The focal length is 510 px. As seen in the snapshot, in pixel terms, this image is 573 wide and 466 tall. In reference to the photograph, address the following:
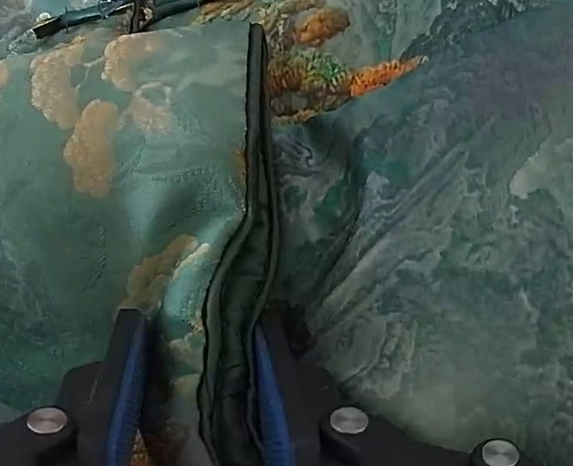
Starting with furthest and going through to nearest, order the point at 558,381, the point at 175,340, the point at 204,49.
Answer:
the point at 204,49 > the point at 175,340 > the point at 558,381

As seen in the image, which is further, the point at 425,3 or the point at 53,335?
the point at 425,3

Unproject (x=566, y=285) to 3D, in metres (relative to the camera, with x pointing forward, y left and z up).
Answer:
(0.082, -0.052, -0.010)

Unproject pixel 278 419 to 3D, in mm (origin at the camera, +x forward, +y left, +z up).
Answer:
(77, 0, -30)

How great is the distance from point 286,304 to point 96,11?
0.13 m

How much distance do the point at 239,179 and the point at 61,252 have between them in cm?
4.4

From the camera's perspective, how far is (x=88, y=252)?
107 millimetres

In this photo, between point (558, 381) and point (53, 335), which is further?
point (53, 335)

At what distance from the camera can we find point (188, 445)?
0.286 ft

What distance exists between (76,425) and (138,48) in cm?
9.3

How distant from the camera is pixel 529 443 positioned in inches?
2.90

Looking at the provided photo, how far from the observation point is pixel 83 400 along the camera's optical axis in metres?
0.08

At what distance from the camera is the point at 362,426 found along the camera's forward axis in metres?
0.07

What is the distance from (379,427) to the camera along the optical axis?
0.245 feet

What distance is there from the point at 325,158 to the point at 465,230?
0.04 m

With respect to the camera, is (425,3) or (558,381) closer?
(558,381)

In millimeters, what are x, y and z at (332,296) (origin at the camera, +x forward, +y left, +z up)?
(103, -9, -13)

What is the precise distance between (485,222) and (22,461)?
9.0 cm

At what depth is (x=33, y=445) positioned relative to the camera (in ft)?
0.20

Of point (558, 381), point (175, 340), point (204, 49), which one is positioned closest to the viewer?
point (558, 381)

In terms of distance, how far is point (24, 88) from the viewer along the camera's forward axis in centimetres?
11.9

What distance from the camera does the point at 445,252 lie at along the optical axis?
0.318 ft
